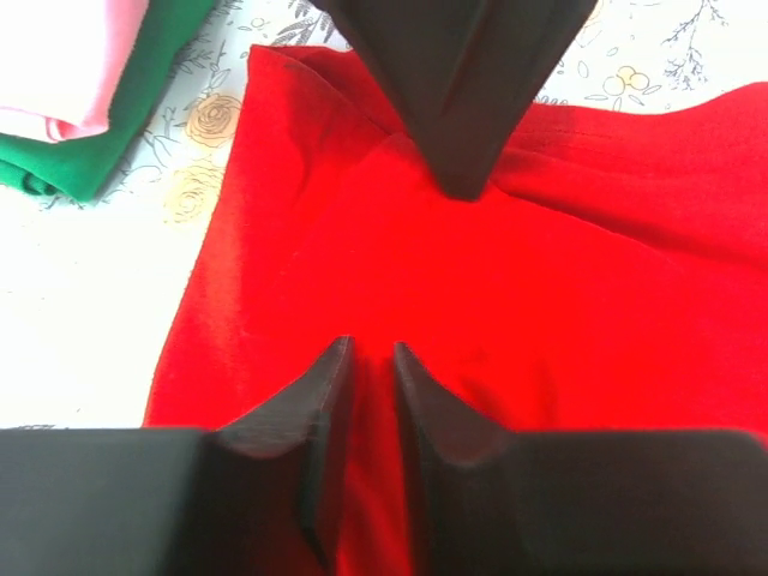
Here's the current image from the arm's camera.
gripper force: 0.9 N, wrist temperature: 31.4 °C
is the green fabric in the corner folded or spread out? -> it looks folded.
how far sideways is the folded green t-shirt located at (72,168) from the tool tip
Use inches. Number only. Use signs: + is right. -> -4.6
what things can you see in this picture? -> there's a red cloth, a green cloth, a pink and white cloth, a white surface with flower drawings, and dark gripper parts.
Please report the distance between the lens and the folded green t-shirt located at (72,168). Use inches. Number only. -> 7.2
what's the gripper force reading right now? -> 0.9 N
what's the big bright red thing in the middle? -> it's a piece of red fabric, maybe a garment.
